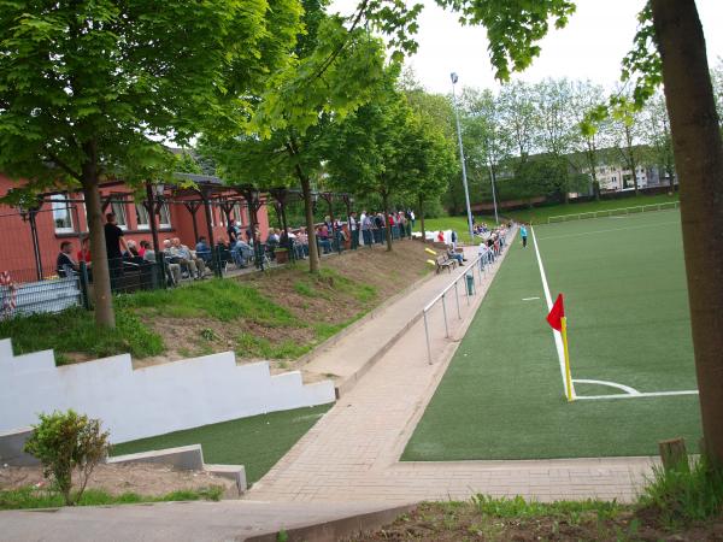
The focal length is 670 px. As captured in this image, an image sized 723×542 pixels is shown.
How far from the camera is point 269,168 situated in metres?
21.3

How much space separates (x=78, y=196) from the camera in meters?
26.7

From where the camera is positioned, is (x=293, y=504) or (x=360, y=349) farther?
(x=360, y=349)

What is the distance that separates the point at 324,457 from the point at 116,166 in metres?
7.06

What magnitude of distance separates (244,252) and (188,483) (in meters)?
15.4

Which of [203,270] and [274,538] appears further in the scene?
[203,270]

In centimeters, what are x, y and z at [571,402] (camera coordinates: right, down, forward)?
(294, 185, 945)

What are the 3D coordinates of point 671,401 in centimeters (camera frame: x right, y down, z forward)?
(410, 173, 891)

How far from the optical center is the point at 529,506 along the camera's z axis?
5.22m

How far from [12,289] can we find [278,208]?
18.3 meters

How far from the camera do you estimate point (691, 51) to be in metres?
4.18

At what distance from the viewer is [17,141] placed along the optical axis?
9.66 metres

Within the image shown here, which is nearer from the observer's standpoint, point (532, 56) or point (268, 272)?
point (532, 56)

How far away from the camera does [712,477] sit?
4.27 metres

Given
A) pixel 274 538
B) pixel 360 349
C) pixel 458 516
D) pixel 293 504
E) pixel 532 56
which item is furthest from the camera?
pixel 360 349

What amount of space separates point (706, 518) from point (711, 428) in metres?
0.58

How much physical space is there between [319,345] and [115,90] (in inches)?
288

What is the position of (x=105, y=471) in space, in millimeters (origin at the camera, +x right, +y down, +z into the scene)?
(-2824, 2213, 7441)

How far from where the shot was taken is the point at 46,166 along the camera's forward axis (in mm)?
11609

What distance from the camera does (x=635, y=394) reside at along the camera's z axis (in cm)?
950

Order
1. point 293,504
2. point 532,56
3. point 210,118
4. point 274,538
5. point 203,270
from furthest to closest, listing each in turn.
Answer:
point 203,270
point 210,118
point 532,56
point 293,504
point 274,538

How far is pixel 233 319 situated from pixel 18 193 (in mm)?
5195

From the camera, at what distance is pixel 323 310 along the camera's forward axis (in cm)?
1938
